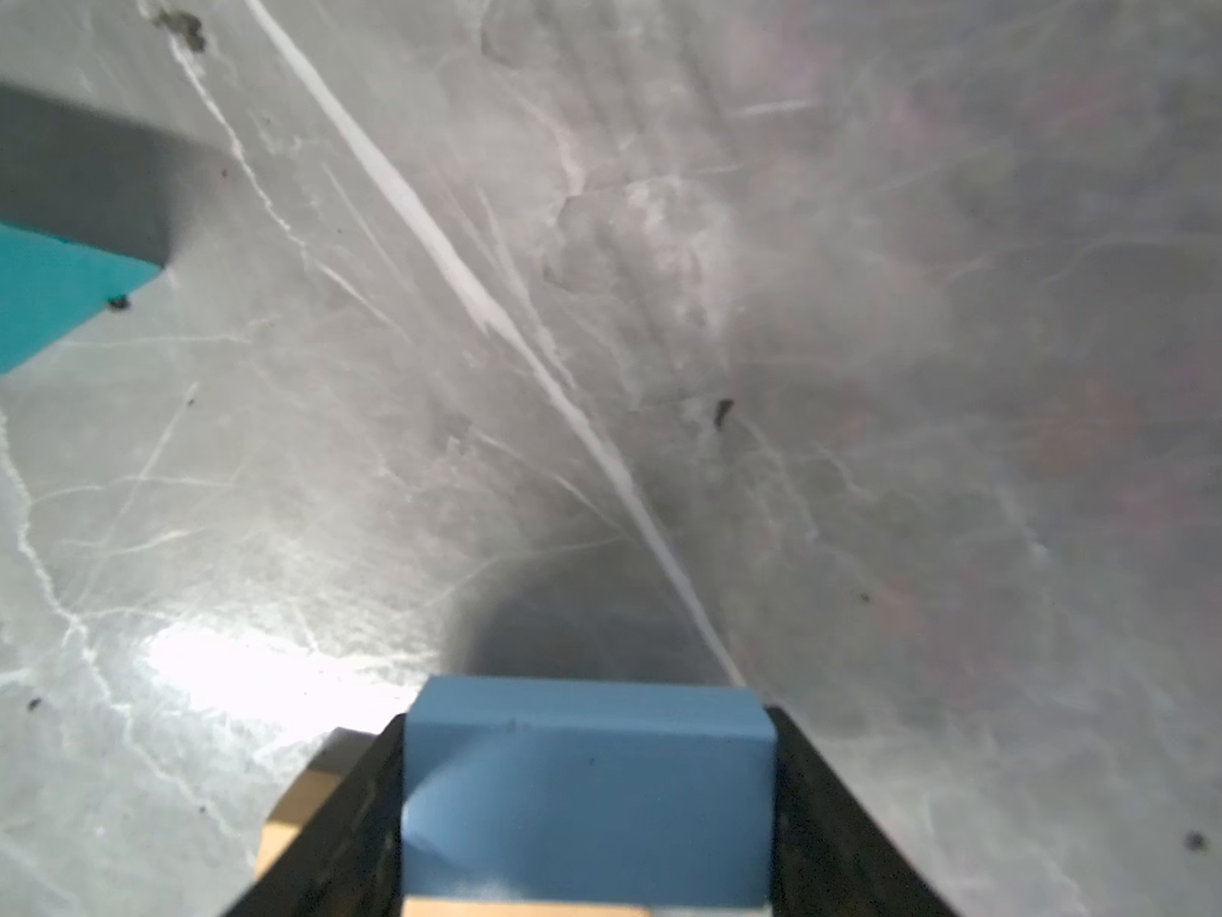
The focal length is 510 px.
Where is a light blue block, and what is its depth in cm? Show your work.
Pixel: (586, 791)
Opposite edges: (404, 786), (773, 799)
Apparent size = √((773 − 404)² + (799 − 786)²) = 369 px
Real size ≈ 5.4 cm
Depth = focal length × real size ÷ apparent size = 510 × 5.4 ÷ 369 = 7.5 cm
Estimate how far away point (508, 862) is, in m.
0.074
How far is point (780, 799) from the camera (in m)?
0.080
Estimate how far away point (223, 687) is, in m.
0.108
